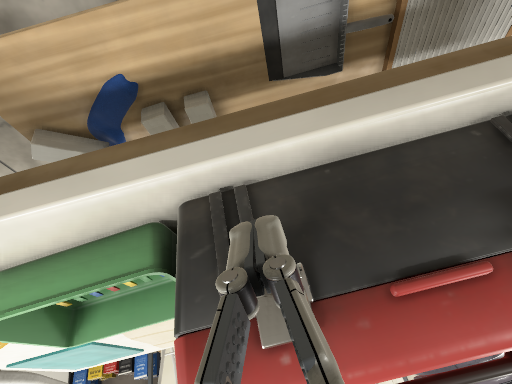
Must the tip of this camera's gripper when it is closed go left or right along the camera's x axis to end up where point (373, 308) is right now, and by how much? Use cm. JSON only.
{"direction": "right", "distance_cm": 8.0}

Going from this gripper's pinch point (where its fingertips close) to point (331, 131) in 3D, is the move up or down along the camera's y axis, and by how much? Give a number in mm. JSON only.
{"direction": "up", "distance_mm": 79}

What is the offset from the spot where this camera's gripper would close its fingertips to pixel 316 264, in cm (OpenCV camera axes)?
(4.6, 3.0, 9.6)

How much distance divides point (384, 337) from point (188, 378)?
0.14 metres

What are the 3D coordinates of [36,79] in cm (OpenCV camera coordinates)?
(-57.3, -29.4, 74.4)

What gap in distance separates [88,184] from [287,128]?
189 millimetres

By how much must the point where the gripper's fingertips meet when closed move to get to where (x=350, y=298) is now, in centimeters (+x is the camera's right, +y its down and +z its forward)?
(6.6, 5.0, 7.7)

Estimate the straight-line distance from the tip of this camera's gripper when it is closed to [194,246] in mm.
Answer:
139

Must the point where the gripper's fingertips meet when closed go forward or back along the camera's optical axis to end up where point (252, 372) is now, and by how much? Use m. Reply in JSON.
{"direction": "forward", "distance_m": 0.064}

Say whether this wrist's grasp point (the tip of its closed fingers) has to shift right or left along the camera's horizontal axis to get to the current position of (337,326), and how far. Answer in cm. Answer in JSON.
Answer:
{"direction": "right", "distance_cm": 5.5}

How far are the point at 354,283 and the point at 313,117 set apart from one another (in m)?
0.14

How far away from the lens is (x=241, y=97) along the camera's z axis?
2.993ft

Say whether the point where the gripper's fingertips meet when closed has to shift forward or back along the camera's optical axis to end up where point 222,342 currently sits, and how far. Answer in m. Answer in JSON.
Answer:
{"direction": "back", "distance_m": 0.048}

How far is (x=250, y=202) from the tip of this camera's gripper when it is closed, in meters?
0.14

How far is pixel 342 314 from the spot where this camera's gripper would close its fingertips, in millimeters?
111

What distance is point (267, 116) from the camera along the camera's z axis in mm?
343

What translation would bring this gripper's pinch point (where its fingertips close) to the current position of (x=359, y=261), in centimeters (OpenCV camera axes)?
(7.8, 2.7, 9.1)

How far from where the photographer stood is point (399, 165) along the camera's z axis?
263 mm

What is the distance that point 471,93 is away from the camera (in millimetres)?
245

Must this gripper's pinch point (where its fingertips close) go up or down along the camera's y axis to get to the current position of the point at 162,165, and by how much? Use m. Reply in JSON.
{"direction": "up", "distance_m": 0.050}
